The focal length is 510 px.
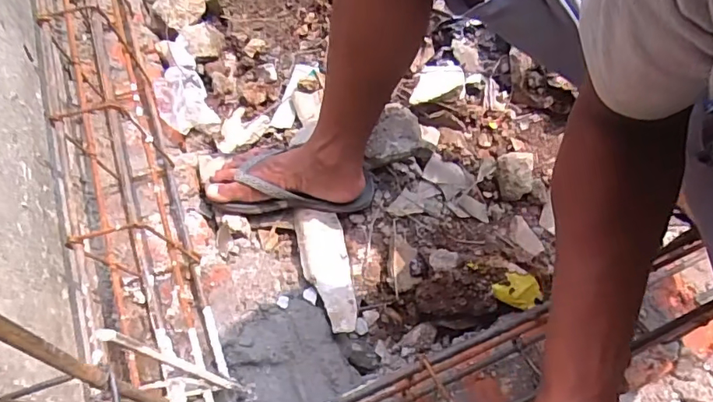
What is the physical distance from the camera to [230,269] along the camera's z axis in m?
0.789

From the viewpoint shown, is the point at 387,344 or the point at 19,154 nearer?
the point at 19,154

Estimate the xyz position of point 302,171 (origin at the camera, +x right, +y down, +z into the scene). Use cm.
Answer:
(-8.0, -4.4, 75.5)

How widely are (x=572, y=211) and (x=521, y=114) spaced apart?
0.541m

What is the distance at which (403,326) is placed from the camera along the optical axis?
81.1 centimetres

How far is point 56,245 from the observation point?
64.6cm

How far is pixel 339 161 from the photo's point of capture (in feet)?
2.460

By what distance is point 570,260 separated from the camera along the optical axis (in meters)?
0.400

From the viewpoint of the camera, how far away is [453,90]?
2.739ft

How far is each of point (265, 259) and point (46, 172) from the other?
1.073ft

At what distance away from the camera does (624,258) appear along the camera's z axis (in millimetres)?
390

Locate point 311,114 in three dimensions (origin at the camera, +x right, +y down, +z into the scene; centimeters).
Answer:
(-7.7, -14.8, 88.2)

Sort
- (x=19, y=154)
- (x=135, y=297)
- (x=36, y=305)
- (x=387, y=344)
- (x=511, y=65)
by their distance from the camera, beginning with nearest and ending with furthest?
(x=36, y=305)
(x=19, y=154)
(x=135, y=297)
(x=387, y=344)
(x=511, y=65)

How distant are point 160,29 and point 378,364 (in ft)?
2.538

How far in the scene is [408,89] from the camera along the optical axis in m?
0.888

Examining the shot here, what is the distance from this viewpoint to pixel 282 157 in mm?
760

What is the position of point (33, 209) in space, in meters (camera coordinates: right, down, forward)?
(-0.386, 0.011, 0.611)

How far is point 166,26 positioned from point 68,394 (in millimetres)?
727

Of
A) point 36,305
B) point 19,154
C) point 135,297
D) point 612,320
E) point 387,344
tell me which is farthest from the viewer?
point 387,344

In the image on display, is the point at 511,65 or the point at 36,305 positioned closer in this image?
the point at 36,305

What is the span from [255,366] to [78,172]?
1.382 ft

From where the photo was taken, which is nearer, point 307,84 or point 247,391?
point 247,391

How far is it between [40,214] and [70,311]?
125mm
